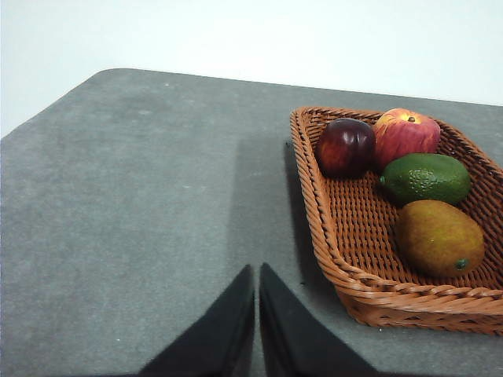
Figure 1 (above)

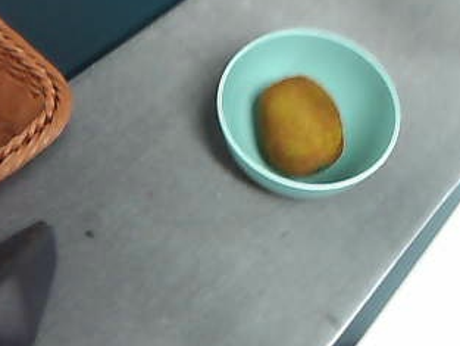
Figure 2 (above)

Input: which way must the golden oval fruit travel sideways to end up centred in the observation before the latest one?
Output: Left.
